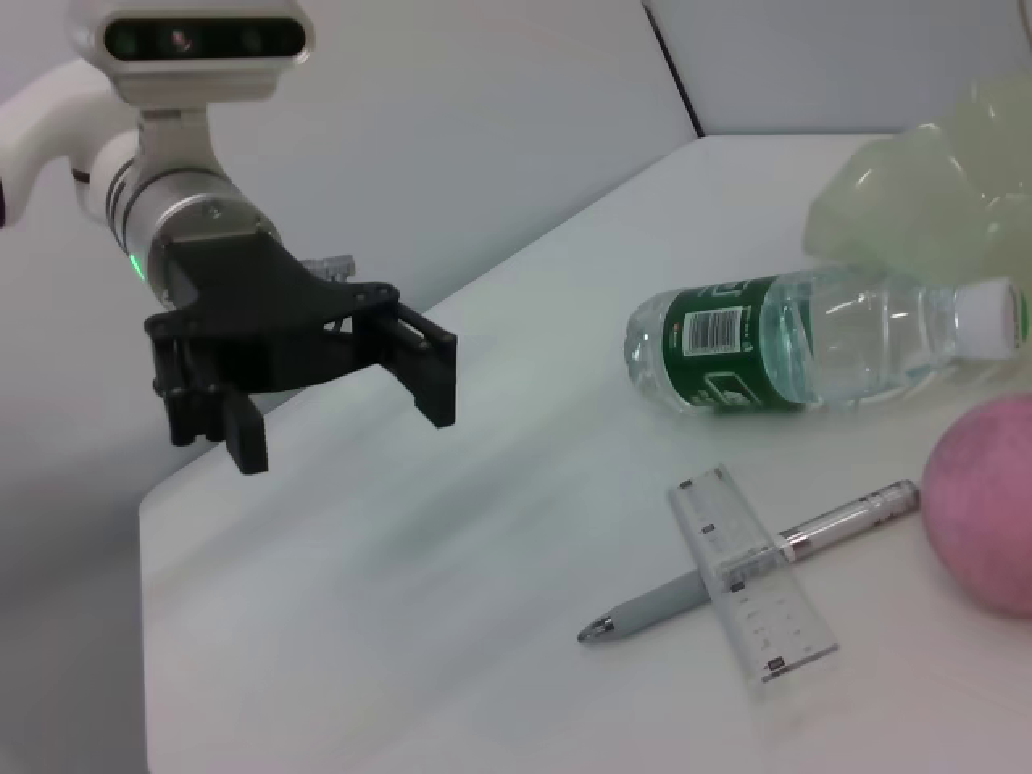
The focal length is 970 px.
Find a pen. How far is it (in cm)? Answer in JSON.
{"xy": [682, 595], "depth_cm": 37.6}
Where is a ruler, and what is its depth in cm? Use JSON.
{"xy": [776, 629], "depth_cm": 33.9}
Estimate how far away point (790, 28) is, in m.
0.729
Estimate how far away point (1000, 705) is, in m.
0.281
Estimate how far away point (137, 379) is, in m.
0.805
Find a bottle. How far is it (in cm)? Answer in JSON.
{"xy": [836, 334], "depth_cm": 41.6}
